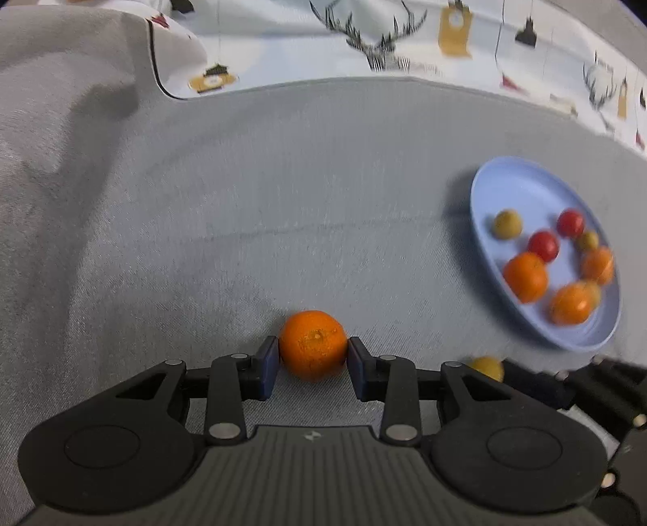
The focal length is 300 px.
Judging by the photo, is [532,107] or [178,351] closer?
[178,351]

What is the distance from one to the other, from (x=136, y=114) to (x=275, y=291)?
0.229 meters

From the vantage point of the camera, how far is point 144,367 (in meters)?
0.159

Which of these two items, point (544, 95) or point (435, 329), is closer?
point (435, 329)

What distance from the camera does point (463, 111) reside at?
0.303m

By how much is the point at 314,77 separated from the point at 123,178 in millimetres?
246

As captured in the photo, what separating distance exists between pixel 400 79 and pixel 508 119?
0.528 feet

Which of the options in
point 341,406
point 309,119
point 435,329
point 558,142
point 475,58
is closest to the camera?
point 341,406

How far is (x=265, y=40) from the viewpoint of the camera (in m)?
0.337

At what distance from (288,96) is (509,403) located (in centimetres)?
33.1

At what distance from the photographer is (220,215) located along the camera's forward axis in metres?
0.215

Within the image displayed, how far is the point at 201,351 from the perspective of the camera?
0.171 metres

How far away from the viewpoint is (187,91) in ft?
0.955

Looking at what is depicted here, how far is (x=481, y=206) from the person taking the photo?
227 millimetres

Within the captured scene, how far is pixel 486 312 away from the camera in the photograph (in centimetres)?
19.4

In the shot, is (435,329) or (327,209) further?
(327,209)

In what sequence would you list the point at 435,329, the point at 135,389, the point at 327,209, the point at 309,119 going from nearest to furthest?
1. the point at 135,389
2. the point at 435,329
3. the point at 327,209
4. the point at 309,119

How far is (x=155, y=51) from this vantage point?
21.0 cm

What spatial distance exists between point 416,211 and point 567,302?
147 millimetres

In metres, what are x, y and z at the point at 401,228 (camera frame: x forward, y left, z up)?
(0.223, -0.065, 0.032)

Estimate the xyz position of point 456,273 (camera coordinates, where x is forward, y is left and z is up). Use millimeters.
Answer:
(208, -104, -3)

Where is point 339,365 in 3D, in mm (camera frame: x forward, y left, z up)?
(139, -11, -46)

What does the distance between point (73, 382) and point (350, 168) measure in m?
0.268
